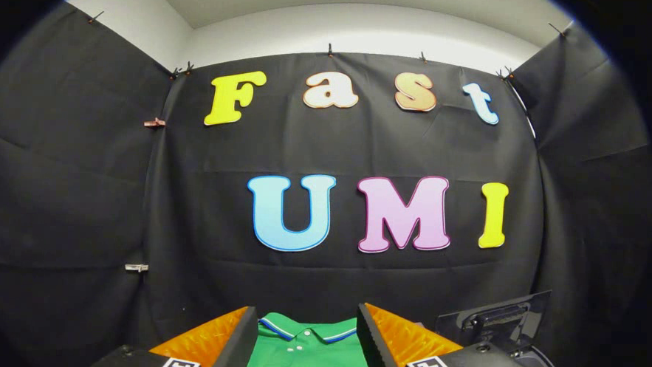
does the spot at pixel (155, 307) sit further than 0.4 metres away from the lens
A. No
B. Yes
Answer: B
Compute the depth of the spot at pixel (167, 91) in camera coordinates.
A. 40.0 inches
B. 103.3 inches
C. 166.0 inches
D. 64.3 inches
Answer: A
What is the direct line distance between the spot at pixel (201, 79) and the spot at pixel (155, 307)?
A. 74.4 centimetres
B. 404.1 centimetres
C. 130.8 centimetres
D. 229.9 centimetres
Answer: C
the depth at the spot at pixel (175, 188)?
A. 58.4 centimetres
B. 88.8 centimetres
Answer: B
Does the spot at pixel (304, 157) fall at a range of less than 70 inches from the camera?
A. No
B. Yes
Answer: B
